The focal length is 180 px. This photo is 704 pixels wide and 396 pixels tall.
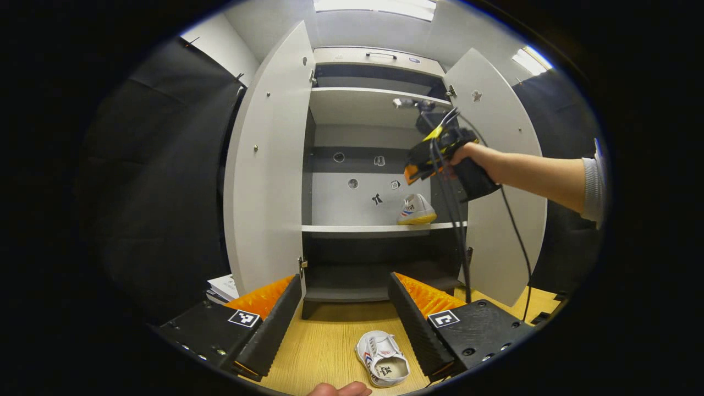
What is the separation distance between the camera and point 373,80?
0.51 m

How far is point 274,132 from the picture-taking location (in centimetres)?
22.9

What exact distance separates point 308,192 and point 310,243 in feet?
0.58

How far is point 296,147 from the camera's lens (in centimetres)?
34.6

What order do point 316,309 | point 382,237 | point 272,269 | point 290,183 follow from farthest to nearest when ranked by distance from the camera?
point 382,237 → point 316,309 → point 290,183 → point 272,269

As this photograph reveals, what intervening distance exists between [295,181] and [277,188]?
94 millimetres

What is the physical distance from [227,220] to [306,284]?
333mm

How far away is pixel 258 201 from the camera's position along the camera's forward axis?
7.74 inches

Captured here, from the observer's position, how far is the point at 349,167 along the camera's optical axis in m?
0.65

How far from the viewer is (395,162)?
650 mm

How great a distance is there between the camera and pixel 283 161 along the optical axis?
0.917 feet

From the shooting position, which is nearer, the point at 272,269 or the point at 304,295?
the point at 272,269

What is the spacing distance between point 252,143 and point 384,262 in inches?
21.60

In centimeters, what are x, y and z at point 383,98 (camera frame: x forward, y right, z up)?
(44.7, 9.8, 34.8)

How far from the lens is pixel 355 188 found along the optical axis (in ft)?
2.14

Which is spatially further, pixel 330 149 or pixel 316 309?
pixel 330 149

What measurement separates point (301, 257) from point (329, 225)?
12.06 inches

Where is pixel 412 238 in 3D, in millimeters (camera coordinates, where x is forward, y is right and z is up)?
(580, 219, -158)

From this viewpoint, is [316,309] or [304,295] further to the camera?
[316,309]

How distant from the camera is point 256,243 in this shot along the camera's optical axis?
0.597ft

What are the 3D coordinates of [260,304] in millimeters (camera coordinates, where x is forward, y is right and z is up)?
(89, -63, -82)

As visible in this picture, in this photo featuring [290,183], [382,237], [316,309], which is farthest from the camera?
[382,237]

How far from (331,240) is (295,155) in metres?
0.35
